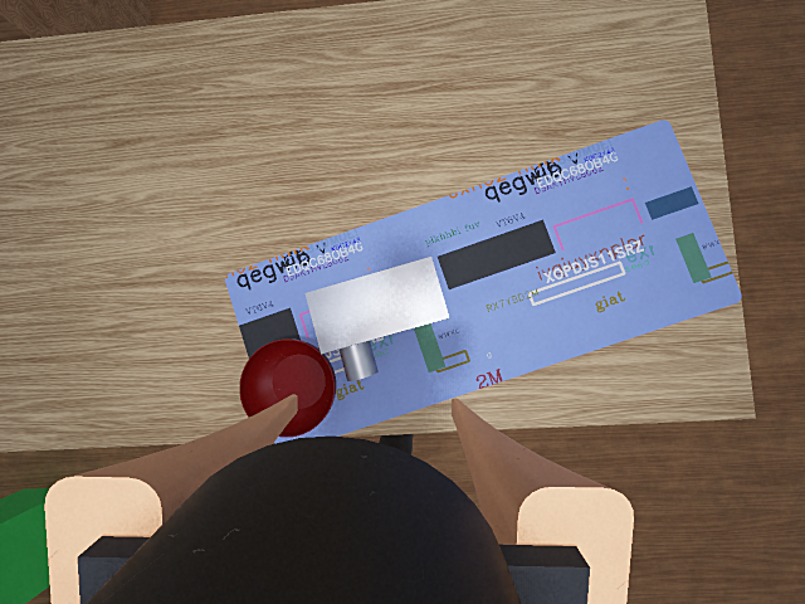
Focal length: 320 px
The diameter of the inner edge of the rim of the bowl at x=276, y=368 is 4.8 inches.
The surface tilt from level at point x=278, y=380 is 2 deg.
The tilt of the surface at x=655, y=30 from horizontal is 0 deg.
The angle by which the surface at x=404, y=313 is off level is 0 deg.
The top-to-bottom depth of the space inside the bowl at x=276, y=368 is 1.7 inches.
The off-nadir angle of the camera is 4 deg.
